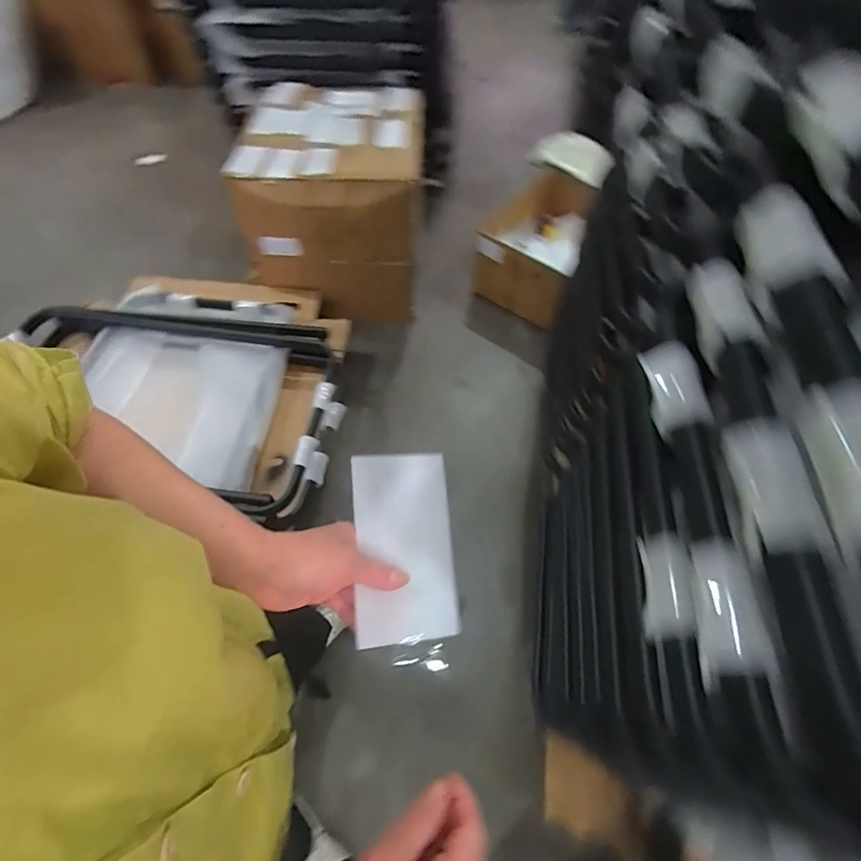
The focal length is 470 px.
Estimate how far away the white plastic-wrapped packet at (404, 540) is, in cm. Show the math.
Edge pixels: (404, 454), (407, 644)
Physical size: about 15.2 cm
Size in pixels = sqrt((407 - 404)^2 + (644 - 454)^2) = 190 px
Distance from the camera = focal length * physical size / size in pixels = 470 * 15.2 / 190 = 37.6 cm
